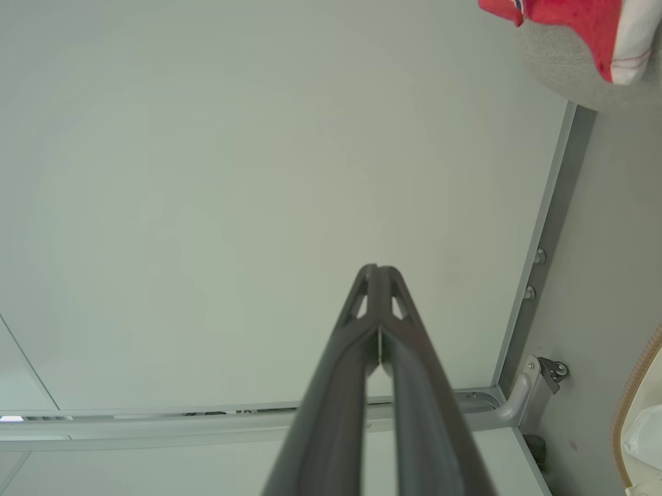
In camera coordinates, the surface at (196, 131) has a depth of 59.2 cm.
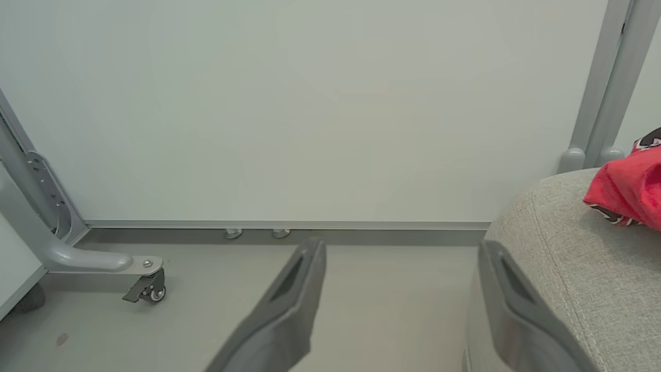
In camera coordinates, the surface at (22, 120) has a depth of 73.7 cm.
